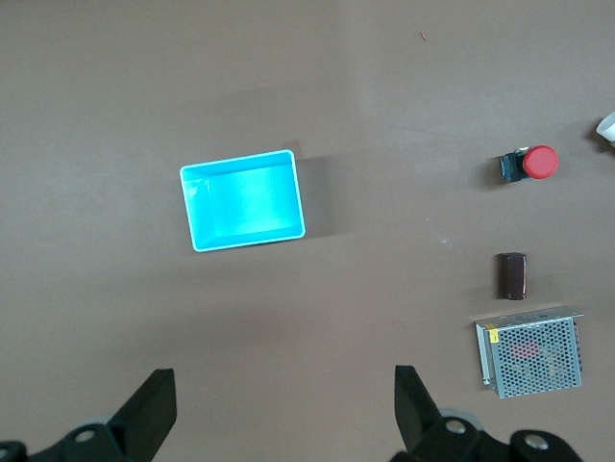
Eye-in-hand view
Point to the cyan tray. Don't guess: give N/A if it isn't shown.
(x=241, y=201)
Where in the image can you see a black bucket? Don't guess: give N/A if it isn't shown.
N/A
